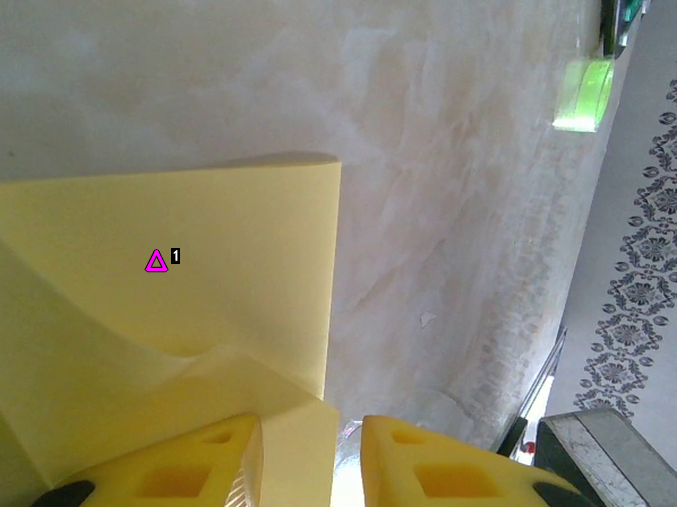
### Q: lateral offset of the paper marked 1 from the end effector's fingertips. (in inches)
left: 1

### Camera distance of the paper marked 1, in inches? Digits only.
3

